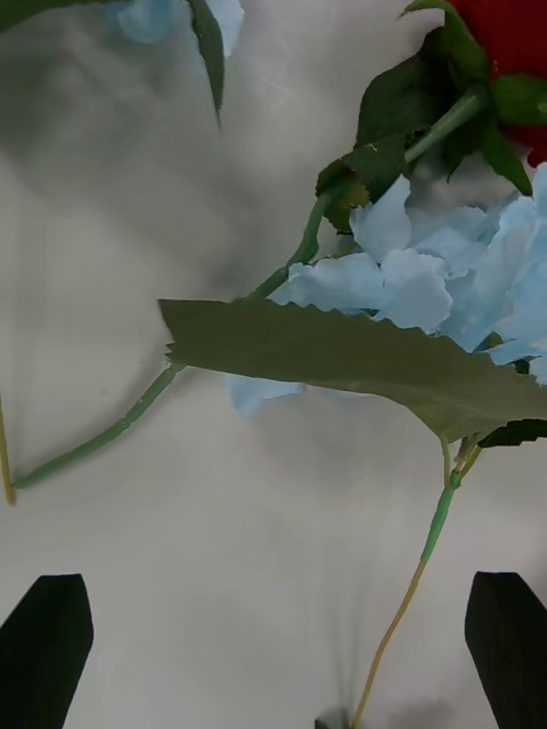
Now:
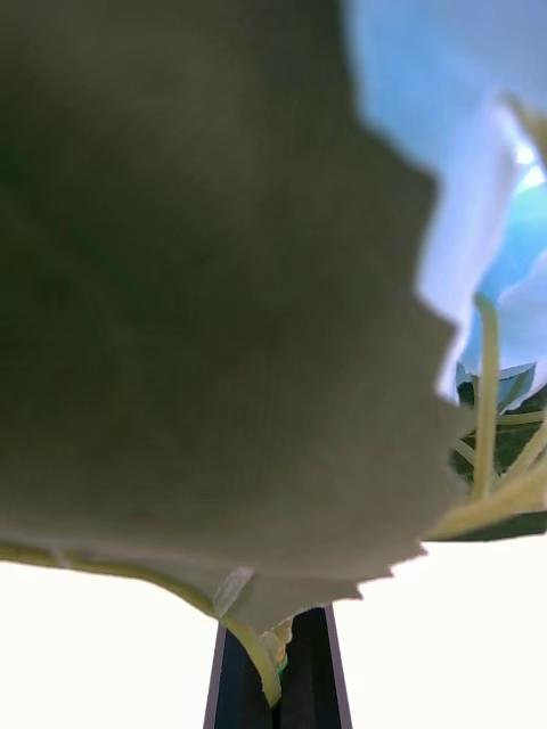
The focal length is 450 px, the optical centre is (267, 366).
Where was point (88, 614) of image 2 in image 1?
out of view
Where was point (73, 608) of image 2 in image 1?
out of view
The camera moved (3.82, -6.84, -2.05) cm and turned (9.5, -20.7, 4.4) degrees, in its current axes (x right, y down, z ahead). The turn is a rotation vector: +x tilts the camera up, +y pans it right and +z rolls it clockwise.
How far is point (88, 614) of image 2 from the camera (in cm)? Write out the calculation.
Same point in image 1: out of view, so can't triangulate
Depth: about 24.9 cm
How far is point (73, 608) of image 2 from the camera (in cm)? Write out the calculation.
Same point in image 1: out of view, so can't triangulate
Depth: about 25.2 cm
